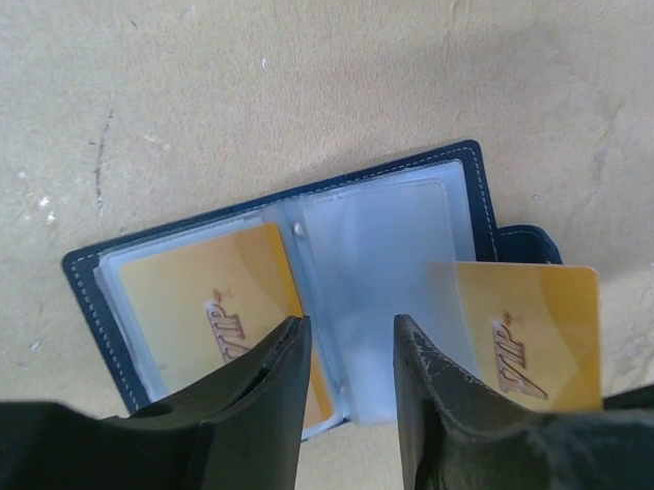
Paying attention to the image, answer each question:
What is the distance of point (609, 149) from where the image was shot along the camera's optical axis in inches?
7.49

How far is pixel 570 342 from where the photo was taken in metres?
0.12

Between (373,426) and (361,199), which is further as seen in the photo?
(373,426)

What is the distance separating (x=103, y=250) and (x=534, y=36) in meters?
0.18

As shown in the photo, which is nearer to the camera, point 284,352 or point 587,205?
point 284,352

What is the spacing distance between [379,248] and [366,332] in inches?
1.37

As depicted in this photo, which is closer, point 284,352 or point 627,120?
point 284,352

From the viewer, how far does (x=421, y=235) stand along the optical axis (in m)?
0.17

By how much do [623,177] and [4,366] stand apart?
26.4 cm

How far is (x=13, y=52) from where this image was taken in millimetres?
150

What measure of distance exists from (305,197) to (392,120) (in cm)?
4.6

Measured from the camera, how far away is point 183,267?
0.539 feet

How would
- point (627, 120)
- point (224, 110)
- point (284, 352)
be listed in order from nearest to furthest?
1. point (284, 352)
2. point (224, 110)
3. point (627, 120)

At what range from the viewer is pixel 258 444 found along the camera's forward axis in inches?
3.43

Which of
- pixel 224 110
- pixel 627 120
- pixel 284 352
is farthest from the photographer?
pixel 627 120

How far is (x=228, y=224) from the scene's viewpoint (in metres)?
0.16

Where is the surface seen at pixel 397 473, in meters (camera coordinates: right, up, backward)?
(0.033, -0.108, -0.206)

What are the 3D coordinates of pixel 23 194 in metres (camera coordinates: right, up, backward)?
(-0.100, 0.017, -0.158)

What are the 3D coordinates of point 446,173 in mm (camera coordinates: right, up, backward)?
(46, 28, -169)

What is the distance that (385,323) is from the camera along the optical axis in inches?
6.96

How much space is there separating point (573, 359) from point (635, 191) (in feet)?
0.39

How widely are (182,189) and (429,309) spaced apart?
103mm

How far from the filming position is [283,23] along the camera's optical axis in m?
0.16
